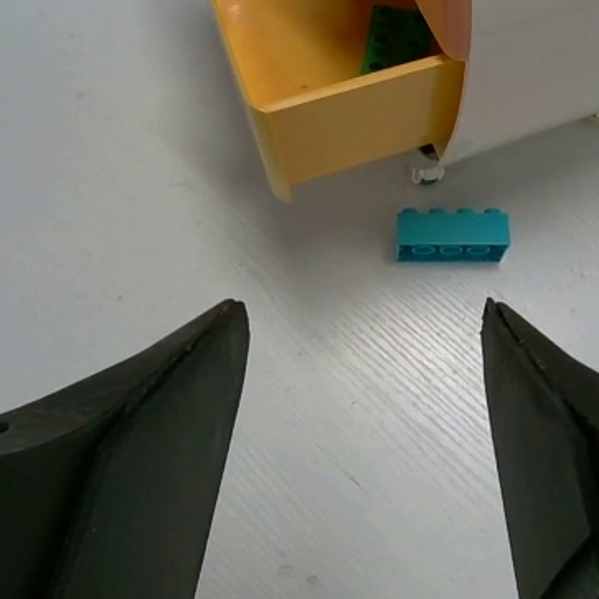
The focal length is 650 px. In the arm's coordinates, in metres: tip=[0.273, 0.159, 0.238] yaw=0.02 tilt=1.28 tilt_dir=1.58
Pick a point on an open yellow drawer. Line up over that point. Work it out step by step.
Open yellow drawer: at (342, 129)
Going straight down, the gripper lands at: (366, 431)
Error right in the picture ≈ -0.011 m
Error up in the picture ≈ 0.097 m
Picture right, in the arm's axes = (cos(yaw), sin(yaw)) = (cos(0.02), sin(0.02)) = (1.000, 0.020)
Picture up, in the arm's axes = (-sin(yaw), cos(yaw)) = (-0.020, 1.000)
Move = error right × picture right + error up × picture up = -0.011 × (1.000, 0.020) + 0.097 × (-0.020, 1.000) = (-0.013, 0.097) m
New position = tip + move = (0.273, 0.159) + (-0.013, 0.097) = (0.260, 0.256) m
Distance to move = √((-0.013)² + 0.097²) = 0.098 m
Lined up before the move (within 0.02 m)? 0.098 ≥ 0.02, so no
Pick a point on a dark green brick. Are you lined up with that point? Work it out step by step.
Dark green brick: at (395, 38)
Going straight down, the gripper lands at: (366, 431)
Error right in the picture ≈ 0.010 m
Error up in the picture ≈ 0.169 m
Picture right, in the arm's axes = (cos(yaw), sin(yaw)) = (cos(0.02), sin(0.02)) = (1.000, 0.020)
Picture up, in the arm's axes = (-sin(yaw), cos(yaw)) = (-0.020, 1.000)
Move = error right × picture right + error up × picture up = 0.010 × (1.000, 0.020) + 0.169 × (-0.020, 1.000) = (0.007, 0.169) m
New position = tip + move = (0.273, 0.159) + (0.007, 0.169) = (0.280, 0.328) m
Distance to move = √(0.007² + 0.169²) = 0.169 m
Lined up (within 0.02 m)? 0.169 ≥ 0.02, so no
